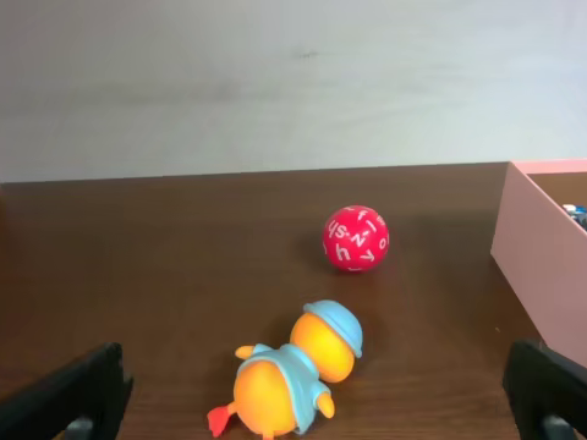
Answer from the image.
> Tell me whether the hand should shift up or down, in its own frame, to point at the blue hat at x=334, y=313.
Move the gripper down.
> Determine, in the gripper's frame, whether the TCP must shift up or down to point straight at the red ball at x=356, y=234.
It's down.
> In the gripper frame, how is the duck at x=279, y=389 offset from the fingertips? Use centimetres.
Shift 2.4 centimetres left, 12.4 centimetres down and 9.9 centimetres forward.
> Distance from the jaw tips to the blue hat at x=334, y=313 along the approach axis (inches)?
About 6.2 inches.
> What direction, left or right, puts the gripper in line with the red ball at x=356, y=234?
Easy: right.
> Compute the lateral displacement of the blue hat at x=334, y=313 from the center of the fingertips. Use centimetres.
Estimate: 1.1 centimetres right.
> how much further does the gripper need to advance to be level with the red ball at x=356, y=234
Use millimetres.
257 millimetres more.
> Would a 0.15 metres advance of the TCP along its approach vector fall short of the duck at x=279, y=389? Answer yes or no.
no
